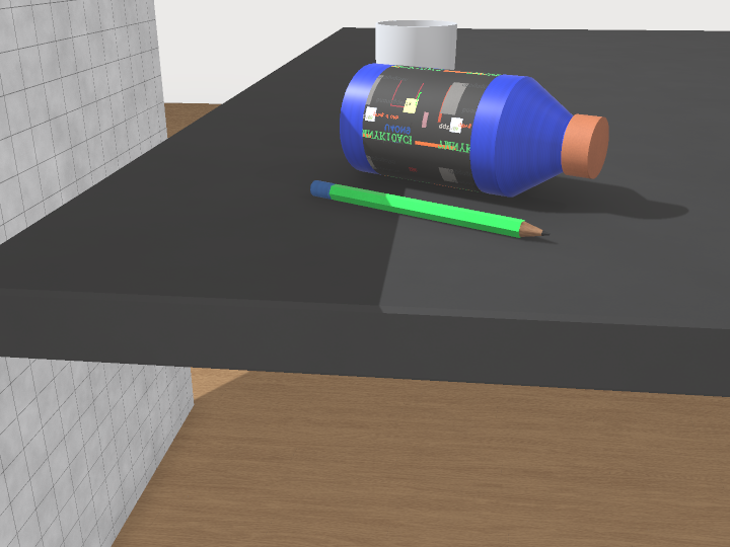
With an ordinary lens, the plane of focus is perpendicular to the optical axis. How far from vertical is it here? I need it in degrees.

22

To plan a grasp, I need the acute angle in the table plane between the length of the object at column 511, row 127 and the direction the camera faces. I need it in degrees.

56

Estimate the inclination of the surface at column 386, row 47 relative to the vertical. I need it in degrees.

1

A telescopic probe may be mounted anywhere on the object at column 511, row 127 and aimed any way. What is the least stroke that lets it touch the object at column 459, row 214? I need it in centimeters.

3.0

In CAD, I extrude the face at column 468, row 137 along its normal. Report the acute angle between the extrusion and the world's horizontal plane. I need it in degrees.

8

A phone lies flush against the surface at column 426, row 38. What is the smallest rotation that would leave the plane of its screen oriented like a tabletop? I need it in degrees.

90

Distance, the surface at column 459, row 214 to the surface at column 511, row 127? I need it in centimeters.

5.2

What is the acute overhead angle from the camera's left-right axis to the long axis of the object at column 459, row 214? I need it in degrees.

34

